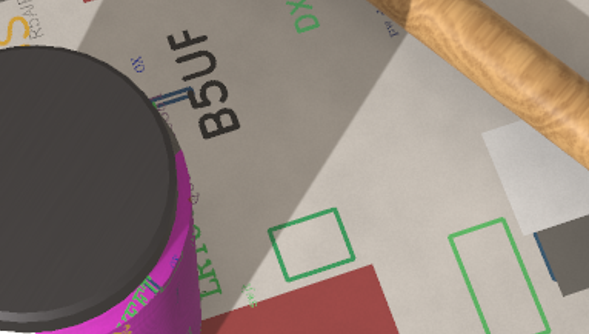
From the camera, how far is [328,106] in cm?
68.4

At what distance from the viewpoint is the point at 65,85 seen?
20.64 inches

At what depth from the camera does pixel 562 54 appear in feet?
2.274

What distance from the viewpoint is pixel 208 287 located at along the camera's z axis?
659 mm

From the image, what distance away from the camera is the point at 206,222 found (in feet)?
2.189

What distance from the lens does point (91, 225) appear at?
20.08 inches

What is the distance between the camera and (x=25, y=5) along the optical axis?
0.695 m
